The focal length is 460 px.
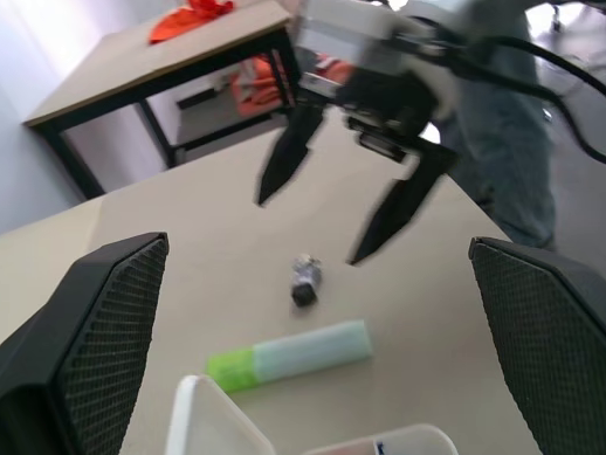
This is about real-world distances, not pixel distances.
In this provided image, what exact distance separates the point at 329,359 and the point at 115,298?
254 millimetres

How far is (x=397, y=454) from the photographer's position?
0.244 metres

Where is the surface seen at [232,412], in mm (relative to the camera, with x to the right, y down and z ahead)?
(-36, 93, 231)

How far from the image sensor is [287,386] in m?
0.307

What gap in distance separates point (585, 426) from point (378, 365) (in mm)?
239

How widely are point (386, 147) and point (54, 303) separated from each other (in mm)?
228

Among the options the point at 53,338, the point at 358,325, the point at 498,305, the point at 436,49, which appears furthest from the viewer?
the point at 358,325

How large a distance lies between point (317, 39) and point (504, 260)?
0.172 m

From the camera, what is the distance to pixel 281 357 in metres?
0.320

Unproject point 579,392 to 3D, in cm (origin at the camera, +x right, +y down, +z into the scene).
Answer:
(4.0, 2.4, 6.8)

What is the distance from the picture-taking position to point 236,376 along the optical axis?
321mm

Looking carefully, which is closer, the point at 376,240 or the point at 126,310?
the point at 126,310

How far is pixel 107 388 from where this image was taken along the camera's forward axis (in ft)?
0.224

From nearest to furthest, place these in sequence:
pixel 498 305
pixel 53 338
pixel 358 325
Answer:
pixel 53 338 → pixel 498 305 → pixel 358 325

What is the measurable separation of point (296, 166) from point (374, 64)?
0.096 m

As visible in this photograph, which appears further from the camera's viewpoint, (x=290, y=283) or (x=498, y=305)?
(x=290, y=283)

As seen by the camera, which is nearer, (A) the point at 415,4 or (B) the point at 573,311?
(B) the point at 573,311

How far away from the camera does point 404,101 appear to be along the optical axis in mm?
242

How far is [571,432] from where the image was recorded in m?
0.070

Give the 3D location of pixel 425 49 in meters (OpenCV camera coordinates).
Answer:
(0.058, -0.085, 0.220)

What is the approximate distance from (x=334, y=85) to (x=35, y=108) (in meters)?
1.122

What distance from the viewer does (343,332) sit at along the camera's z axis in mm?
320

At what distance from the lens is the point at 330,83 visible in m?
0.264
